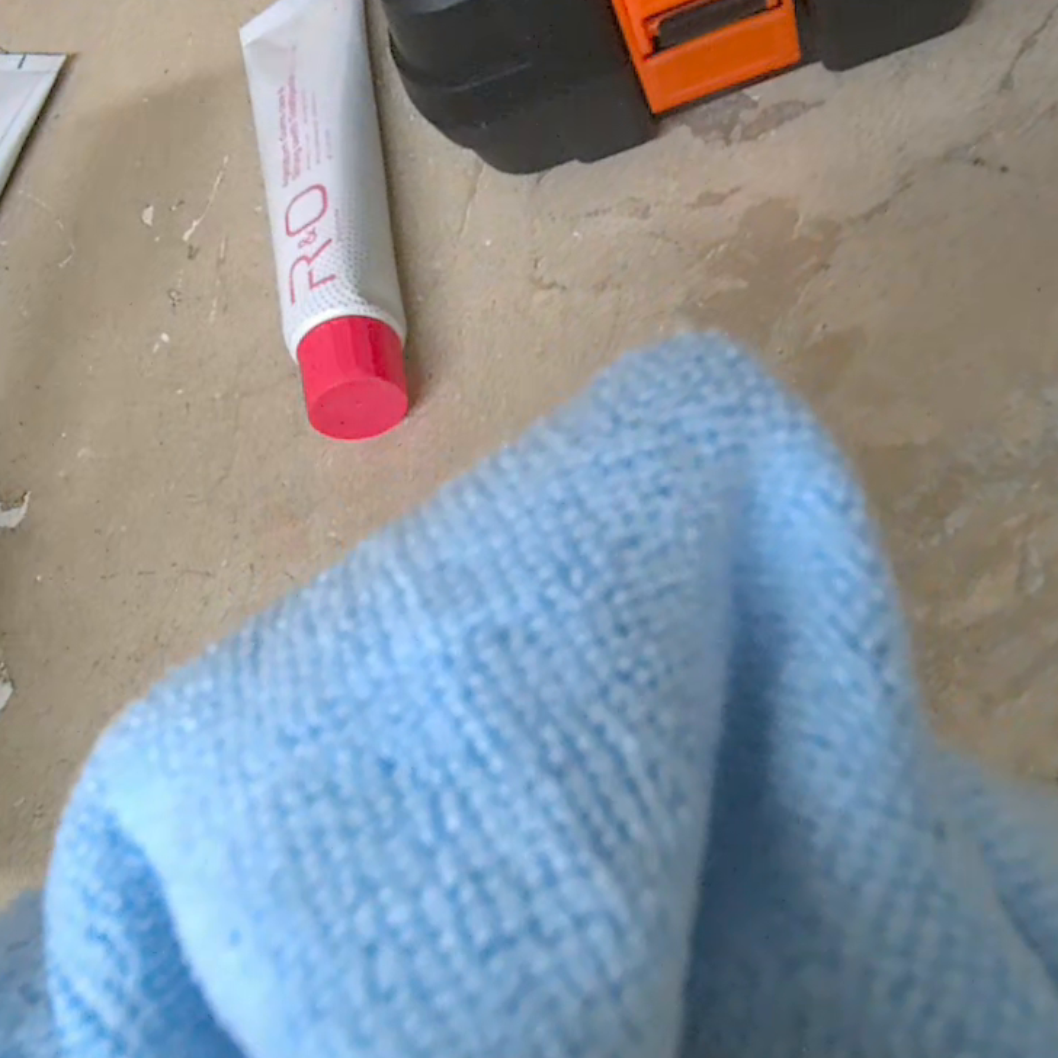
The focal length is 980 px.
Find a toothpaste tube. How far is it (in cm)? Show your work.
Location: (303, 47)
Opposite edges: (266, 205), (387, 190)
Span in the image = √((387 − 266)² + (205 − 190)²) = 122 px
Physical span ≈ 3.5 cm
Distance = focal length × physical span ÷ span in the image = 980 × 3.5 ÷ 122 = 28.1 cm
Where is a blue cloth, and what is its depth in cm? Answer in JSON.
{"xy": [535, 943], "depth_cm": 6.3}
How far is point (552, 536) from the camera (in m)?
0.077
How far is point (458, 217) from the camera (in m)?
0.285
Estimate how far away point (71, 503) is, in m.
0.318
